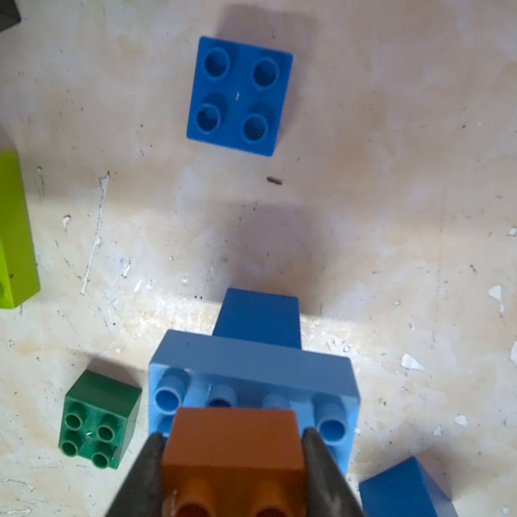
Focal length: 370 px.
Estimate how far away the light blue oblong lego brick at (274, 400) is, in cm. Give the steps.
Real span ≈ 6.4 cm
Edge pixels: (149, 374), (357, 418)
Apparent span = √((357 - 149)² + (418 - 374)²) = 213 px
Distance from the camera = focal length · real span / apparent span = 370 · 6.4 / 213 = 11.1 cm
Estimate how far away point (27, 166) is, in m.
0.163
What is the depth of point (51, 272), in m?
0.177
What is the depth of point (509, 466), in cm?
16.7
